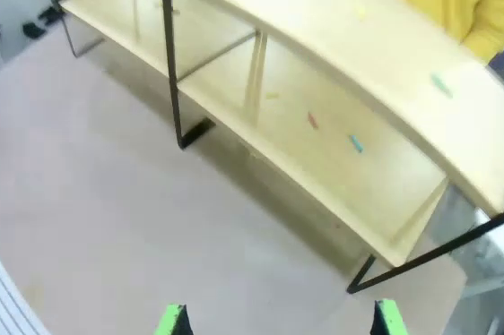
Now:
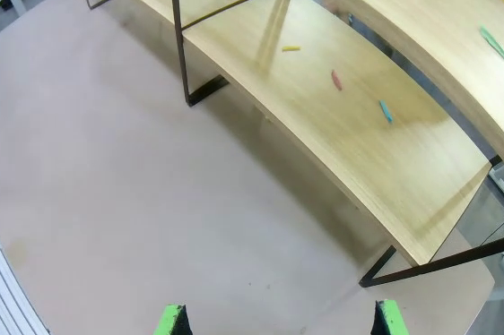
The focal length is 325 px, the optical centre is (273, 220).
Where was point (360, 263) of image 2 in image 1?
[346, 273]
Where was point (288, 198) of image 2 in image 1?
[277, 223]
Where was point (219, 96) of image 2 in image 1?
[207, 138]
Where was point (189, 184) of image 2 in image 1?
[189, 219]
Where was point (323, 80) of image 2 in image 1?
[300, 120]
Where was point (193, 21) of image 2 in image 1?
[185, 72]
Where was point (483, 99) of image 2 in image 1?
[431, 138]
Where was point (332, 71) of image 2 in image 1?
[308, 112]
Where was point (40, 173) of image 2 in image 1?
[47, 217]
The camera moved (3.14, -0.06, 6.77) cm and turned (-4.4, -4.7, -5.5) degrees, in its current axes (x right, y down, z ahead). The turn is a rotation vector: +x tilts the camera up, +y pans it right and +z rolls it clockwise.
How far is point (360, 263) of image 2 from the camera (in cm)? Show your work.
In image 1: (346, 273)
Lens distortion: small
Corrected for the turn = (346, 273) rotated by (4.4, 4.7, 5.5) degrees = (369, 257)
Shift in x = 369 - 360 = 9 px, too small to triangulate
Estimated depth ≈ 47.0 cm
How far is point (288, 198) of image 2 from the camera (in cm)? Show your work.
In image 1: (277, 223)
Lens distortion: small
Corrected for the turn = (277, 223) rotated by (4.4, 4.7, 5.5) degrees = (305, 200)
Shift in x = 305 - 288 = 17 px
Pixels from centre = 305 - 273 = 32 px
Depth = (focal length × move right - pixels from centre × move ahead) / shift = (325 × 3.14 - 32 × 6.77) / 17 = (1020.5 - 216.64) / 17 = 803.86 / 17 = 47.3 cm
